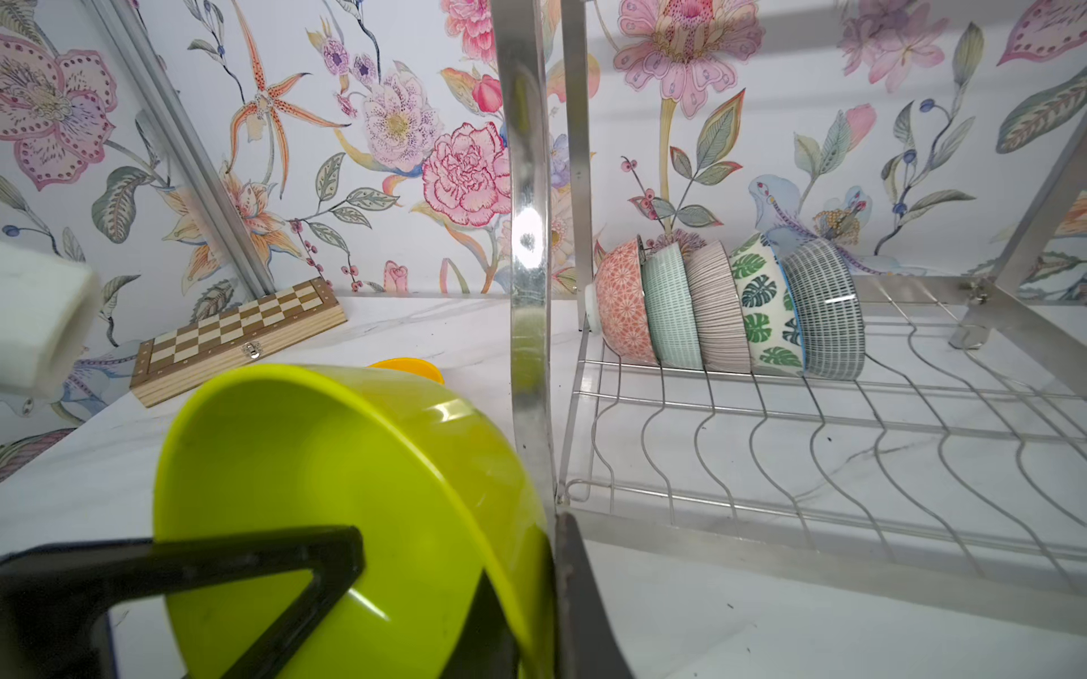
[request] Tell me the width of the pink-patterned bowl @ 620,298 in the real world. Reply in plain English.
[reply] About 4.1 centimeters.
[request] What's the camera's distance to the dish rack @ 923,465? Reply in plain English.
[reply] The camera is 29.2 centimeters from the dish rack @ 923,465.
